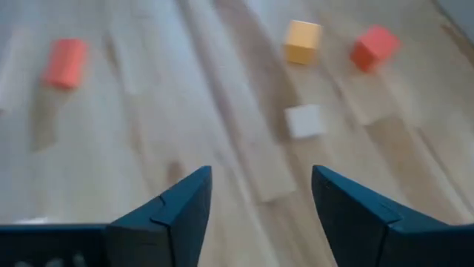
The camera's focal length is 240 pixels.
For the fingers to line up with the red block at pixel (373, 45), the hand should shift 11.8 cm right.
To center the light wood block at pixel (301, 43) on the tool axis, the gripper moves 4.9 cm right and 5.6 cm up.
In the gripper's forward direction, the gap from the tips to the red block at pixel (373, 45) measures 15.4 cm.
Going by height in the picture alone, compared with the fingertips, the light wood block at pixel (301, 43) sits higher.
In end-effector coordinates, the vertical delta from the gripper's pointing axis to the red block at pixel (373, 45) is 5.5 cm up.
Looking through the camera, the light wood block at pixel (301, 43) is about 24.3 cm away.
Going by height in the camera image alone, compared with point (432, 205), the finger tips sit higher.
